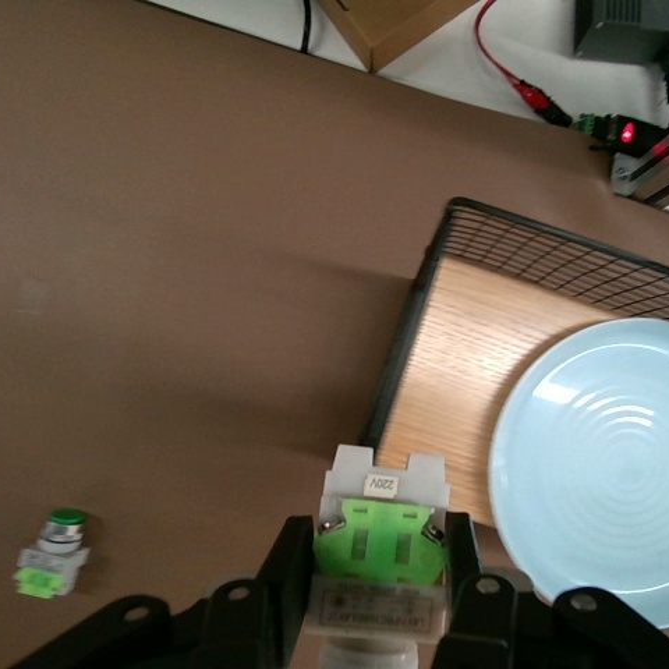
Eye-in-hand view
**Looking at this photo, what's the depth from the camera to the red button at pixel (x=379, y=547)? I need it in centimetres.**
The red button at pixel (x=379, y=547) is at a depth of 14.8 cm.

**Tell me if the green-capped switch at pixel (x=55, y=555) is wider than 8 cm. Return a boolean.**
False

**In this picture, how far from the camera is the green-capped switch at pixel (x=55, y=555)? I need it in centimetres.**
Along the camera's viewing axis, the green-capped switch at pixel (x=55, y=555) is 43.8 cm out.

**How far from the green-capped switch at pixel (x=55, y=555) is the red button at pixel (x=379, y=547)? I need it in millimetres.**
The red button at pixel (x=379, y=547) and the green-capped switch at pixel (x=55, y=555) sit about 423 mm from each other.

